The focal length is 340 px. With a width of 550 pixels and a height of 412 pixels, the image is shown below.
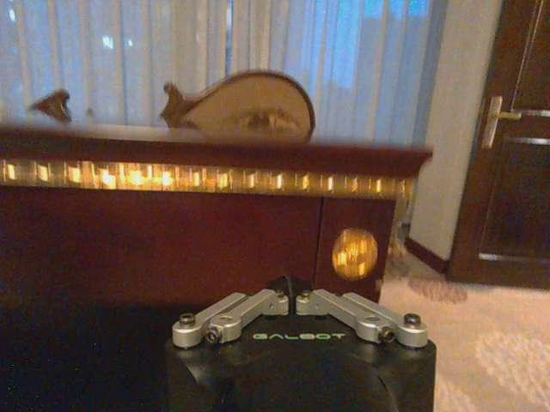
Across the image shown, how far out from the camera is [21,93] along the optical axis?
230.8 centimetres

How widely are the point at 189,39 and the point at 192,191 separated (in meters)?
2.48

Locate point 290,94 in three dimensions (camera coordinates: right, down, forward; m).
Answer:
(0.111, -0.642, 1.897)

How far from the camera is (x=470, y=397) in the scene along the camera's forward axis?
3.548ft

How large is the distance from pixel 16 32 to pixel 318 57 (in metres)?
2.07

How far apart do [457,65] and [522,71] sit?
38.5cm

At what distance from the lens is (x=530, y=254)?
1.83 meters

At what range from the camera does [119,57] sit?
2356 mm

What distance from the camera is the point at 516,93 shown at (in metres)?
1.64

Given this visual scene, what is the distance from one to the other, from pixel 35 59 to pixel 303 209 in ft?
9.09

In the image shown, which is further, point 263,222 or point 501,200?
point 501,200

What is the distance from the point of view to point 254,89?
1.85 meters

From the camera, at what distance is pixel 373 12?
8.158 feet

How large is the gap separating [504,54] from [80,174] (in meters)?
1.99

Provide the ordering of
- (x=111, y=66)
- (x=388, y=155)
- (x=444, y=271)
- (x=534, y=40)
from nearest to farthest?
(x=388, y=155) → (x=534, y=40) → (x=444, y=271) → (x=111, y=66)

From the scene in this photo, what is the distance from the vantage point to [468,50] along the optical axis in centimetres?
184.2

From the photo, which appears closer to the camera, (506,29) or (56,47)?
(506,29)

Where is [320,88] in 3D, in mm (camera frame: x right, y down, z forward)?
(380, -917, 2571)

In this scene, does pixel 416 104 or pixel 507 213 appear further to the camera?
pixel 416 104

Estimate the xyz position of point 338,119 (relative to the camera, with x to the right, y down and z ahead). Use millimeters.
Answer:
(523, -694, 2631)

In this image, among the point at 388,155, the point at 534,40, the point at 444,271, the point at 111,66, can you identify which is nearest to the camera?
the point at 388,155

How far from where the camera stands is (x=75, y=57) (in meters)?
2.31

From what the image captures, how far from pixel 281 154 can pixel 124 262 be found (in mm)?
161
